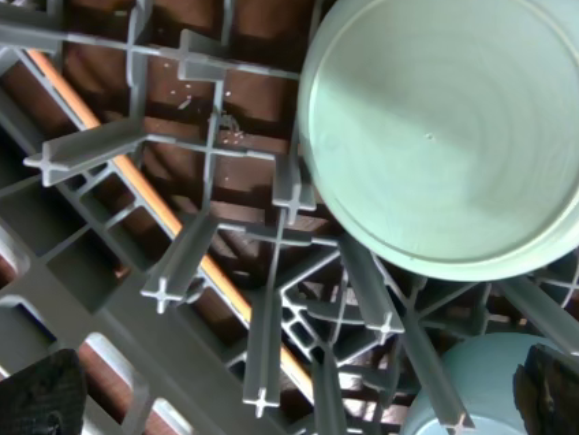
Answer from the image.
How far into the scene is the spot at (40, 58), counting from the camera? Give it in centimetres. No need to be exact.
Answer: 19 cm
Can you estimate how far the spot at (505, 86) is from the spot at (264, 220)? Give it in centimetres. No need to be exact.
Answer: 14 cm
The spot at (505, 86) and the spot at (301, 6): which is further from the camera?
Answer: the spot at (301, 6)
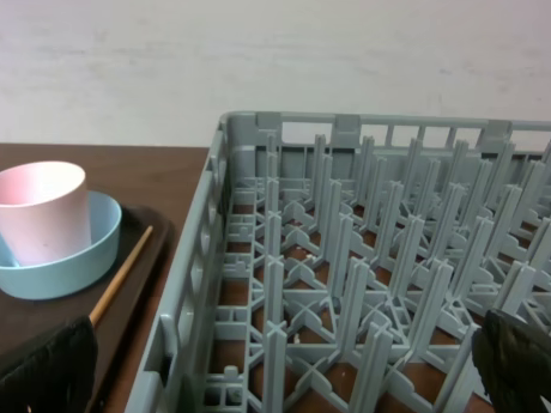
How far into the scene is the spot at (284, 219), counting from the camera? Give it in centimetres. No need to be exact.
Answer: 42 cm
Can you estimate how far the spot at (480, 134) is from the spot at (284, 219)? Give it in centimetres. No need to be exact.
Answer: 26 cm
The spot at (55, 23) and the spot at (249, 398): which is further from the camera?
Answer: the spot at (55, 23)
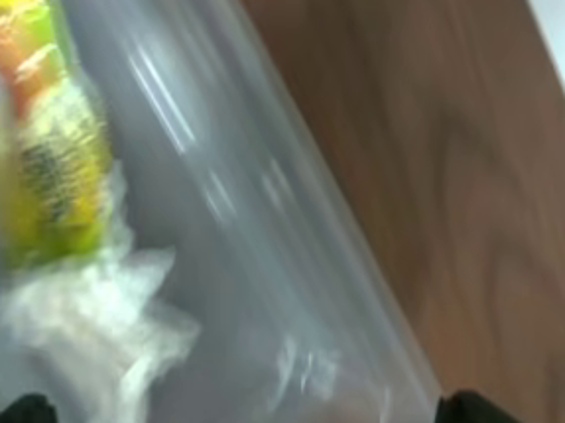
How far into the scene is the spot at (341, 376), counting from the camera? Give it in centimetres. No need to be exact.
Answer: 36 cm
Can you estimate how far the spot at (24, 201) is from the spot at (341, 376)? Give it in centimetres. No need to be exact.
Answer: 20 cm
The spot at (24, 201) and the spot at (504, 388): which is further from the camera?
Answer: the spot at (504, 388)
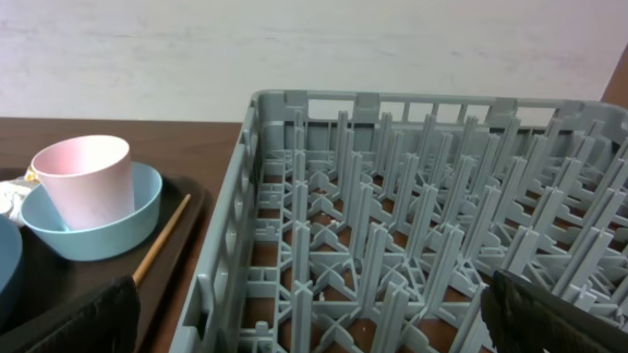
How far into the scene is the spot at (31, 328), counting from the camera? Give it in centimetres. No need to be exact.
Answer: 6 cm
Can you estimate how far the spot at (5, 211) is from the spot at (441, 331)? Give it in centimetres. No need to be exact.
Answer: 40 cm
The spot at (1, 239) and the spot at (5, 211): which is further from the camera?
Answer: the spot at (5, 211)
